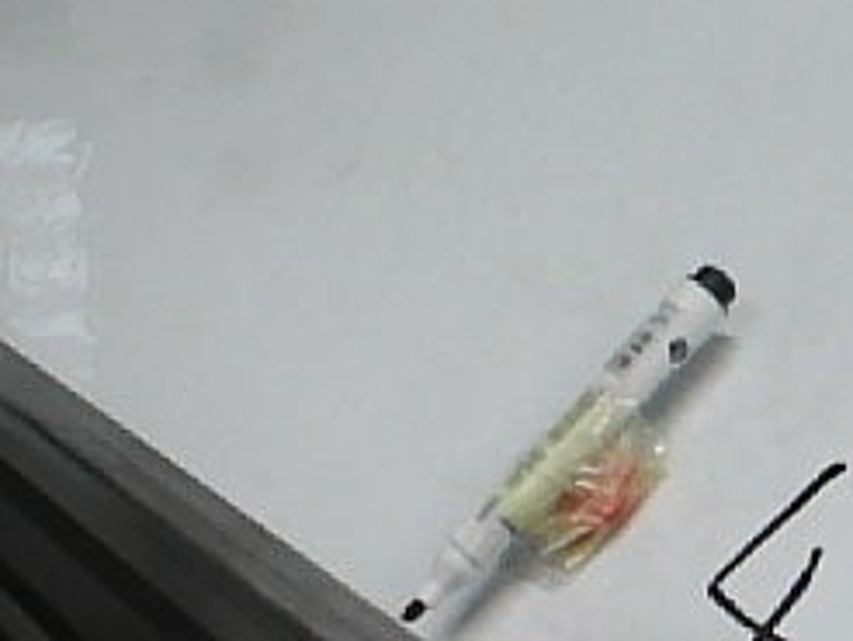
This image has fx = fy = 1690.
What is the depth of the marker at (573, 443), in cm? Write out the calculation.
Real size ≈ 13.3 cm
Endpoints: (415, 620), (726, 274)
Size in pixels = √((726 - 415)² + (620 - 274)²) = 465 px
Depth = focal length · real size / size in pixels = 1690 · 13.3 / 465 = 48.3 cm
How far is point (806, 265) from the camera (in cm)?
48.3
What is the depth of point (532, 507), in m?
0.463
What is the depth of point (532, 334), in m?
0.531
